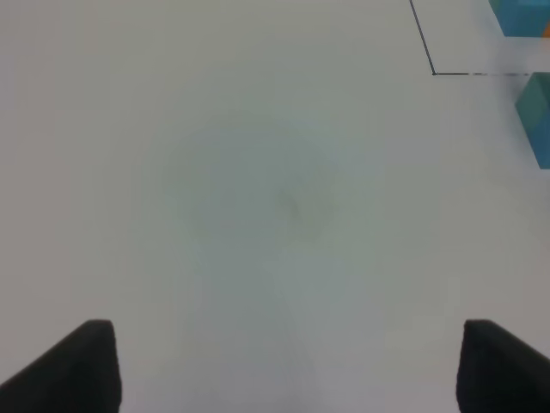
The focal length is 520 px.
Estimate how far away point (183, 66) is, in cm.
50.4
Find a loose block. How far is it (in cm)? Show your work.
Position in the image: (536, 117)
Opposite edges: (532, 74), (532, 151)
Size in the image = 151 − 74 = 77 px
Physical size ≈ 7.4 cm
Distance = focal length × physical size / size in the image = 520 × 7.4 / 77 = 50.0 cm
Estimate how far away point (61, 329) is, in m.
0.350
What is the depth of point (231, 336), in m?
0.355
